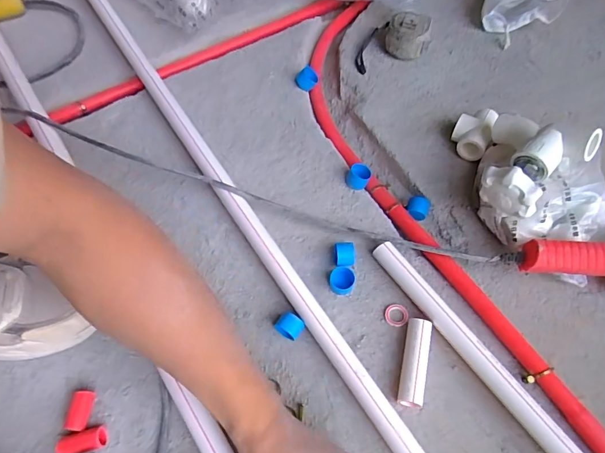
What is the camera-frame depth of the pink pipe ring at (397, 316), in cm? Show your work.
Edge pixels: (383, 315), (409, 315)
Actual size across the view ≈ 2.9 cm
Size in the image = 409 − 383 = 26 px
Focal length ≈ 410 px
Distance from the camera = focal length × actual size / size in the image = 410 × 2.9 / 26 = 45.7 cm
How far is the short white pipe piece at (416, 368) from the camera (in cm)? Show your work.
Edge pixels: (420, 318), (409, 407)
Actual size across the view ≈ 9.5 cm
Size in the image = √((420 − 409)² + (407 − 318)²) = 90 px
Distance from the camera = focal length × actual size / size in the image = 410 × 9.5 / 90 = 43.3 cm
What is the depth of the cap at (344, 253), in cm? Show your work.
Edge pixels: (344, 242), (344, 266)
Actual size across the view ≈ 2.9 cm
Size in the image = 266 − 242 = 24 px
Distance from the camera = focal length × actual size / size in the image = 410 × 2.9 / 24 = 49.5 cm
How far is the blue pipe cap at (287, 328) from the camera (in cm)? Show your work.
Edge pixels: (278, 317), (301, 334)
Actual size across the view ≈ 3.1 cm
Size in the image = √((301 − 278)² + (334 − 317)²) = 29 px
Distance from the camera = focal length × actual size / size in the image = 410 × 3.1 / 29 = 43.8 cm
